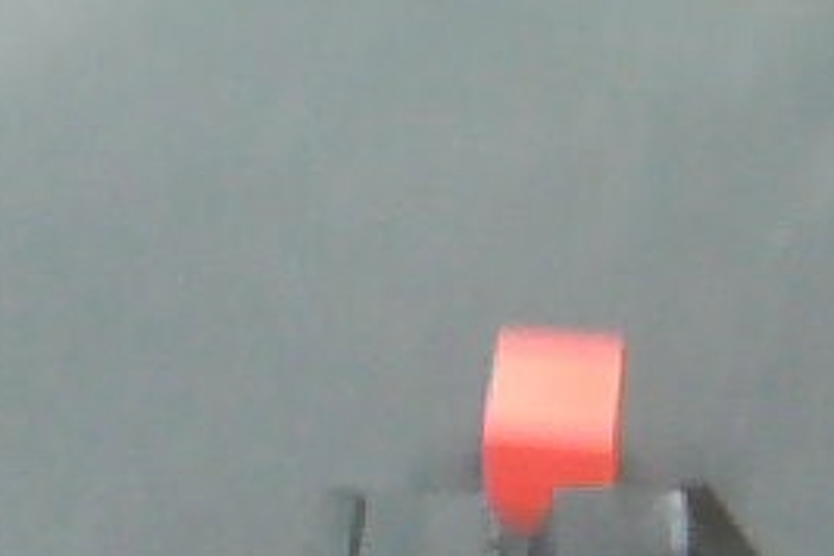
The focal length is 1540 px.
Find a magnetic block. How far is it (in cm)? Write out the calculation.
Position in the image: (554, 379)
Edges: (484, 428), (619, 434)
Size in the image = √((619 − 484)² + (434 − 428)²) = 135 px
True size ≈ 3.5 cm
Distance from the camera = focal length × true size ÷ size in the image = 1540 × 3.5 ÷ 135 = 39.9 cm
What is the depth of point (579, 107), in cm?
58.4
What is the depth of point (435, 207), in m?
0.54
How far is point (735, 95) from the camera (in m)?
0.59
